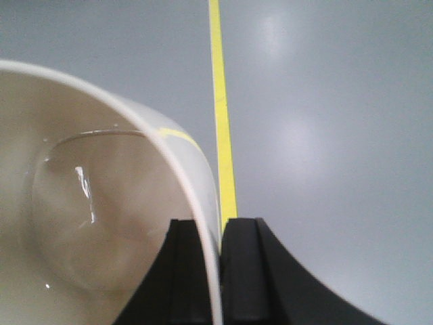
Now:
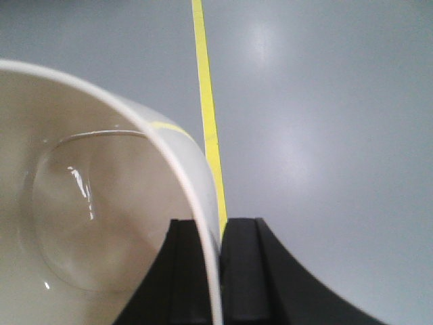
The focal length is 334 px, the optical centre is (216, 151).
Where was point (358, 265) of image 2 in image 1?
[344, 206]
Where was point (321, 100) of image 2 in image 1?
[321, 69]
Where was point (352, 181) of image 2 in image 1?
[344, 137]
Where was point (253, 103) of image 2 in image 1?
[259, 71]
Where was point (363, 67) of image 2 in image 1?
[363, 41]
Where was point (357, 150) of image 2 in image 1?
[351, 112]
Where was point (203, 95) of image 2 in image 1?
[214, 63]
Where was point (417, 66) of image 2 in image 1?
[413, 40]
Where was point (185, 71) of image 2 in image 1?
[198, 43]
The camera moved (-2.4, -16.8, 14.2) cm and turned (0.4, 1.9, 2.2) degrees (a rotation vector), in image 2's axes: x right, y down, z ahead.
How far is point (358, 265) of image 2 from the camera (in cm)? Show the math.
In image 1: (344, 206)
Lens distortion: small
Without the rotation = (344, 206) rotated by (-0.4, -1.9, -2.2) degrees = (334, 203)
Disparity in y = 203 − 265 = -62 px
Pixels from centre = 203 − 151 = 52 px
Depth = (focal length × move down − pixels from centre × move ahead) ÷ disparity = (334 × (-16.8) − 52 × 14.2) ÷ (-62) = (-5611.2 − 738.4) ÷ (-62) = -6349.6 ÷ (-62) = 102.4 cm
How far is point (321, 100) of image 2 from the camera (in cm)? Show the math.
In image 1: (321, 69)
Lens distortion: small
Without the rotation = (321, 69) rotated by (-0.4, -1.9, -2.2) degrees = (306, 69)
Disparity in y = 69 − 100 = -31 px
Pixels from centre = 69 − 151 = -82 px
Depth = (focal length × move down − pixels from centre × move ahead) ÷ disparity = (334 × (-16.8) − (-82) × 14.2) ÷ (-31) = (-5611.2 − (-1164.4)) ÷ (-31) = -4446.8 ÷ (-31) = 143.4 cm
